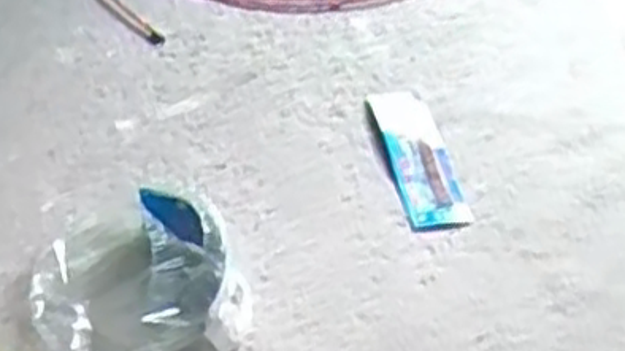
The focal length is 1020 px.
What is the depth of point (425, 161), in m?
1.078
